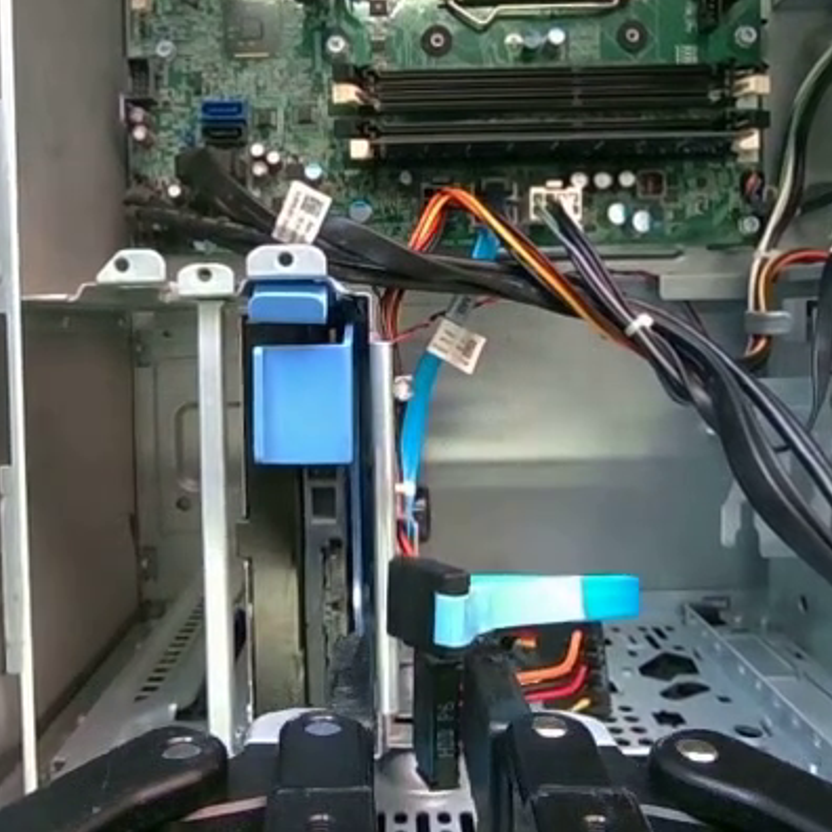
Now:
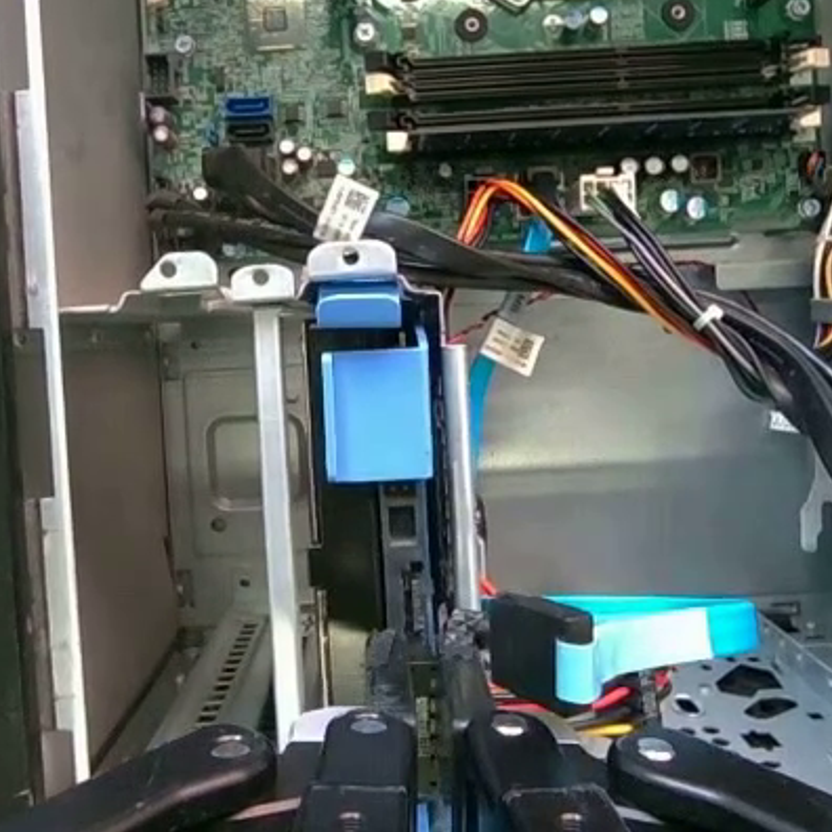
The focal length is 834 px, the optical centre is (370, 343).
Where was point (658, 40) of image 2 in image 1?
[613, 61]
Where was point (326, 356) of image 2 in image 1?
[258, 348]
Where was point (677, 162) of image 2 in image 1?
[624, 178]
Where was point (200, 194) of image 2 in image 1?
[174, 191]
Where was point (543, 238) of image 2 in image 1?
[490, 245]
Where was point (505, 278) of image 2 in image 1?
[449, 282]
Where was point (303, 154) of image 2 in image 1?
[273, 157]
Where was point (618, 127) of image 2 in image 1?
[568, 142]
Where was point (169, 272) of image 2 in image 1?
[122, 266]
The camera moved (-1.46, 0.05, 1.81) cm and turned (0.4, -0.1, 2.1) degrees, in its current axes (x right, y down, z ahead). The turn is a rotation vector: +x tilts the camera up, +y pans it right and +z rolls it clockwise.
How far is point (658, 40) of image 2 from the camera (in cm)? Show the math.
Same point in image 1: (613, 61)
Lens distortion: small
Corrected for the turn = (613, 61) rotated by (-0.4, 0.1, -2.1) degrees = (604, 59)
Shift in x = 604 − 658 = -54 px
Pixels from centre = 604 − 370 = 234 px
Depth = (focal length × move right − pixels from centre × move ahead) / shift = (834 × (-1.46) − 234 × 1.81) / (-54) = (-1217.64 − 423.54) / (-54) = -1641.18 / (-54) = 30.4 cm
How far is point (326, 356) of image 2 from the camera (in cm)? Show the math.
Same point in image 1: (258, 348)
Lens distortion: small
Corrected for the turn = (258, 348) rotated by (-0.4, 0.1, -2.1) degrees = (260, 358)
Shift in x = 260 − 326 = -66 px
Pixels from centre = 260 − 370 = -110 px
Depth = (focal length × move right − pixels from centre × move ahead) / shift = (834 × (-1.46) − (-110) × 1.81) / (-66) = (-1217.64 − (-199.1)) / (-66) = -1018.54 / (-66) = 15.4 cm
